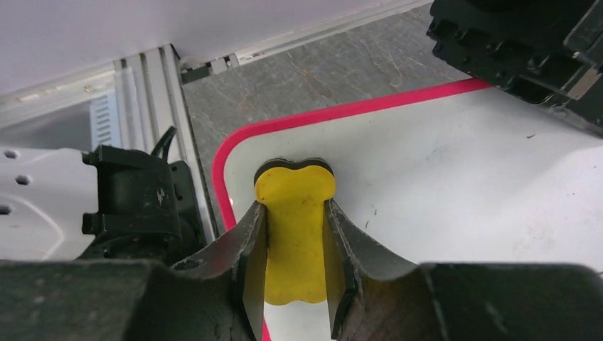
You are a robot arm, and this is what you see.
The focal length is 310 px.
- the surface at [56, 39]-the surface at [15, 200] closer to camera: The surface at [15, 200].
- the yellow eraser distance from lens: 137 millimetres.
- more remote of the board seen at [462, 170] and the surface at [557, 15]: The board seen at [462, 170].
